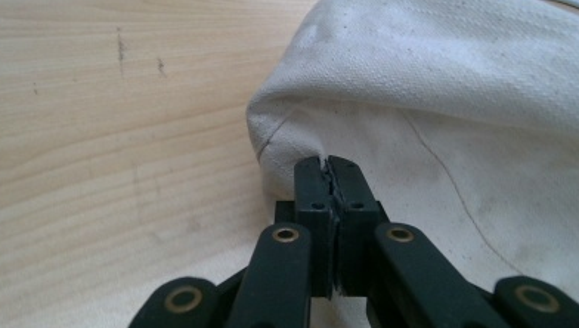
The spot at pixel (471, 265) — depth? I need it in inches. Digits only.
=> 5.2
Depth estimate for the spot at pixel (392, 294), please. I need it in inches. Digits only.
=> 2.5
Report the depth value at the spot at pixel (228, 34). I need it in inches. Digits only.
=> 8.2
